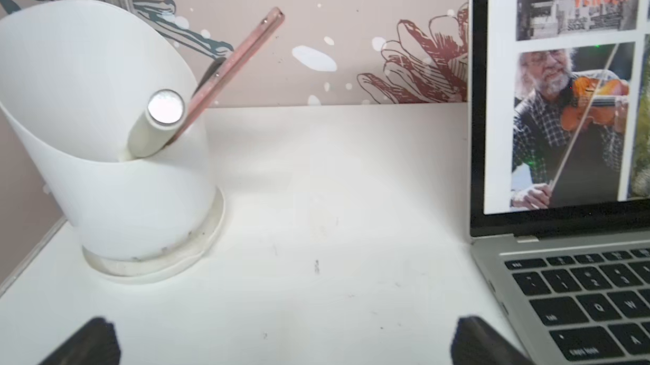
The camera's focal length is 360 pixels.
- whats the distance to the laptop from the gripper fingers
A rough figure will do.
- 30 centimeters.
